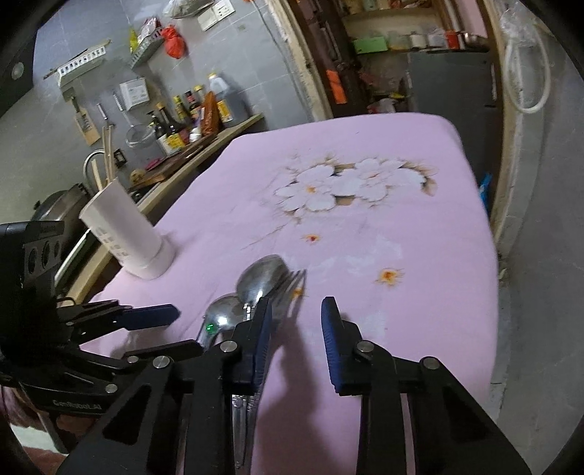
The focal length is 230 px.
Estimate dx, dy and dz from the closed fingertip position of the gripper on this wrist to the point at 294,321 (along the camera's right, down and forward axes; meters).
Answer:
(0.000, 0.012, 0.011)

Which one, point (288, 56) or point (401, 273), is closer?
point (401, 273)

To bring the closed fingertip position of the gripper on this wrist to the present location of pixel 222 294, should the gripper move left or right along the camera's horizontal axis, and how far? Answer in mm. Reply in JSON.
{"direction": "left", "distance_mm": 62}

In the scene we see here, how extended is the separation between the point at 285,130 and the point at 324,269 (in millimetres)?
379

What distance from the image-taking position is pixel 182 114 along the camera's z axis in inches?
31.44

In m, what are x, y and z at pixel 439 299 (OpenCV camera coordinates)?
(0.090, 0.032, 0.114)

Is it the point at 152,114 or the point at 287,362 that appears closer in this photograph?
the point at 287,362

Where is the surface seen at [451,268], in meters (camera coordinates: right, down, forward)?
(0.107, 0.015, 0.125)

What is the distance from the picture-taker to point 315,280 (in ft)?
0.518

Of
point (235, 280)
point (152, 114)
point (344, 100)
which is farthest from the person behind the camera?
point (344, 100)

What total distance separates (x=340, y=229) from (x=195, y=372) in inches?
6.10

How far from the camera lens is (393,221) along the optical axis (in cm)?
17.3

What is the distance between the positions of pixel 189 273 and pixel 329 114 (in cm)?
76.3

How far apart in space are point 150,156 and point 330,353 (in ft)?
3.851

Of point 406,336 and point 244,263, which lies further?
point 244,263

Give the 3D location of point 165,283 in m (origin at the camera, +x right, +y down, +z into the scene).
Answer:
(-0.149, 0.043, 0.228)

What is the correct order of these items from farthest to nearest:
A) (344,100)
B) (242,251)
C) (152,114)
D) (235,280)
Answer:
(344,100) → (152,114) → (242,251) → (235,280)

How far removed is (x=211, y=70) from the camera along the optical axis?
676mm

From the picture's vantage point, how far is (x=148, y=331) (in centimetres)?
17.6

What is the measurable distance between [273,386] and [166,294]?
0.163m

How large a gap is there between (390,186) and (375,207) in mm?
37

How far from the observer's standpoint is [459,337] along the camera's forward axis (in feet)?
0.309

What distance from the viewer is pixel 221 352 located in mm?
75

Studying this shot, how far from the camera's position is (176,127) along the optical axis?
2.551 feet

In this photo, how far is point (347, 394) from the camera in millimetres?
65

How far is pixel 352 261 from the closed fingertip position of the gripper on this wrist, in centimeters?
5.7

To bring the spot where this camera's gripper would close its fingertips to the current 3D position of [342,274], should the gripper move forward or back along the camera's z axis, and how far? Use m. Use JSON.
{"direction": "forward", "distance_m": 0.024}
